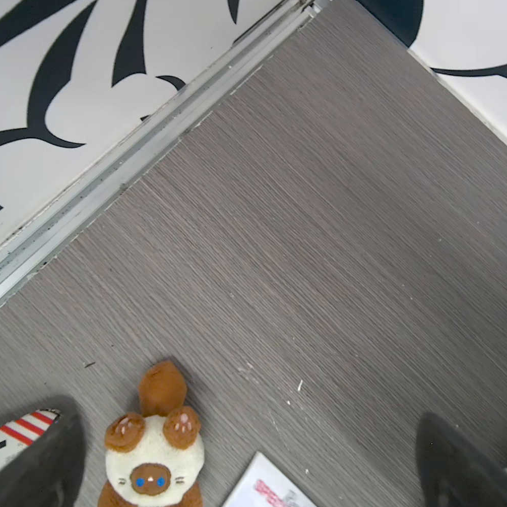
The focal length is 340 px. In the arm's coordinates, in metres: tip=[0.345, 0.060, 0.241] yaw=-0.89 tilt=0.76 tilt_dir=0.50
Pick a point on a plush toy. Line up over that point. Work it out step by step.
Plush toy: at (154, 447)
Going straight down, the gripper lands at: (201, 373)
Gap right in the picture ≈ -0.035 m
Gap up in the picture ≈ -0.046 m
Picture right, in the arm's axes = (cos(yaw), sin(yaw)) = (cos(-0.89), sin(-0.89)) = (0.629, -0.777)
Picture up, in the arm's axes = (-sin(yaw), cos(yaw)) = (0.777, 0.629)
Move = gap right · picture right + gap up · picture up = -0.035 · (0.629, -0.777) + (-0.046) · (0.777, 0.629) = (-0.058, -0.002) m
New position = tip + move = (0.345, 0.060) + (-0.058, -0.002) = (0.287, 0.058) m
Distance to move = √((-0.058)² + (-0.002)²) = 0.058 m
Lined up before the move (within 0.02 m)? 0.058 ≥ 0.02, so no
